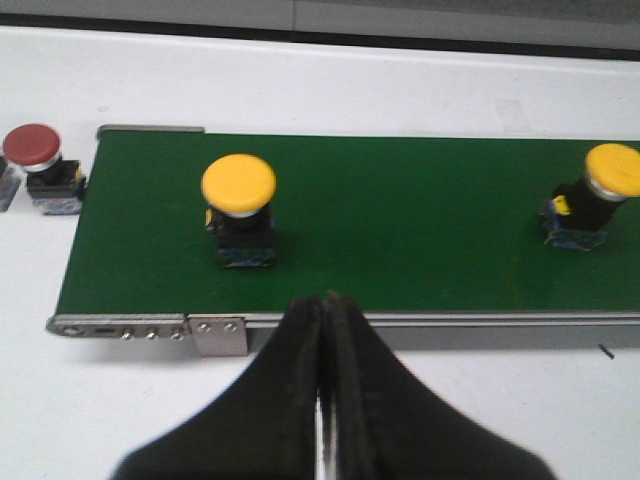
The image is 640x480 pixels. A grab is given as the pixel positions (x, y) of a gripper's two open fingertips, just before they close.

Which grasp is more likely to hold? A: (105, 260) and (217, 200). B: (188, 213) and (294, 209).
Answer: B

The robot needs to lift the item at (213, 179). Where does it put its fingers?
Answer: [[189, 215], [292, 204]]

